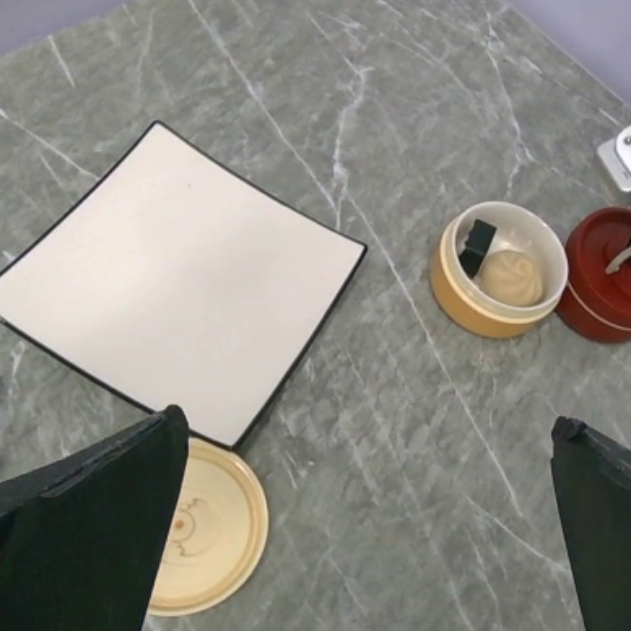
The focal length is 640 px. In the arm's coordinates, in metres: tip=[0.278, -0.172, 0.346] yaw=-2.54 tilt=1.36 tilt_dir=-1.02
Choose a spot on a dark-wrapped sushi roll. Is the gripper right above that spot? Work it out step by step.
Dark-wrapped sushi roll: at (480, 241)
Spot straight below the gripper: (260, 591)
Offset right in the picture ≈ 0.149 m
Offset up in the picture ≈ 0.282 m
Picture right, in the arm's axes = (cos(yaw), sin(yaw)) = (cos(-2.54), sin(-2.54)) = (-0.824, -0.566)
Picture up, in the arm's axes = (-sin(yaw), cos(yaw)) = (0.566, -0.824)
Move = offset right × picture right + offset up × picture up = 0.149 × (-0.824, -0.566) + 0.282 × (0.566, -0.824) = (0.037, -0.317) m
New position = tip + move = (0.278, -0.172) + (0.037, -0.317) = (0.315, -0.489) m
Length of the move = √(0.037² + (-0.317)²) = 0.319 m
Lined up (within 0.02 m)? 0.319 ≥ 0.02, so no
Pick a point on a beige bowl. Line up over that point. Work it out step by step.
Beige bowl: at (448, 277)
Spot straight below the gripper: (260, 591)
Offset right in the picture ≈ 0.123 m
Offset up in the picture ≈ 0.250 m
Picture right, in the arm's axes = (cos(yaw), sin(yaw)) = (cos(-2.54), sin(-2.54)) = (-0.824, -0.566)
Picture up, in the arm's axes = (-sin(yaw), cos(yaw)) = (0.566, -0.824)
Move = offset right × picture right + offset up × picture up = 0.123 × (-0.824, -0.566) + 0.250 × (0.566, -0.824) = (0.040, -0.276) m
New position = tip + move = (0.278, -0.172) + (0.040, -0.276) = (0.318, -0.448) m
Length of the move = √(0.040² + (-0.276)²) = 0.279 m
Already lined up (within 0.02 m)? 0.279 ≥ 0.02, so no
